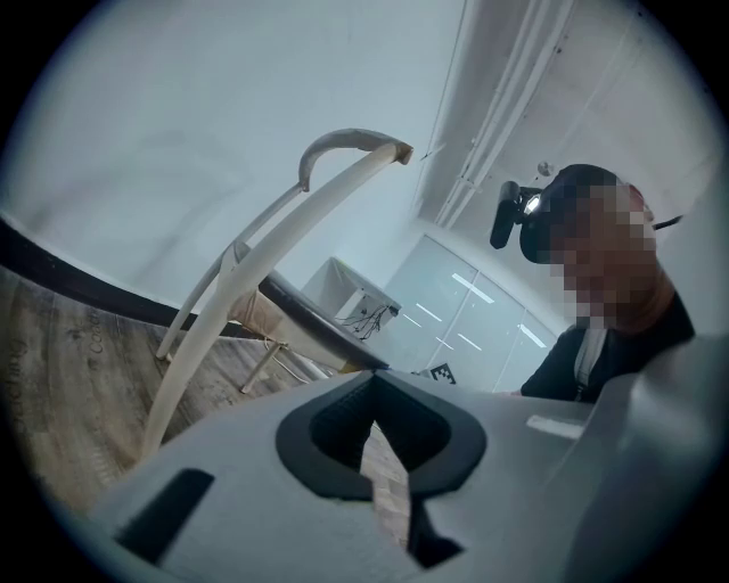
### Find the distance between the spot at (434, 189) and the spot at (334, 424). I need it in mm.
Approximately 3326 mm.

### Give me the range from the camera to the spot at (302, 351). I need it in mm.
Approximately 210 mm.

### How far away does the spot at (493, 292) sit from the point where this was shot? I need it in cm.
Approximately 249.7 cm.

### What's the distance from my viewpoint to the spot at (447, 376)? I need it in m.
Approximately 0.337 m.

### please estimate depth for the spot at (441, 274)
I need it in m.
Approximately 2.569 m.

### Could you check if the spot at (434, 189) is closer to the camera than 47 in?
No.

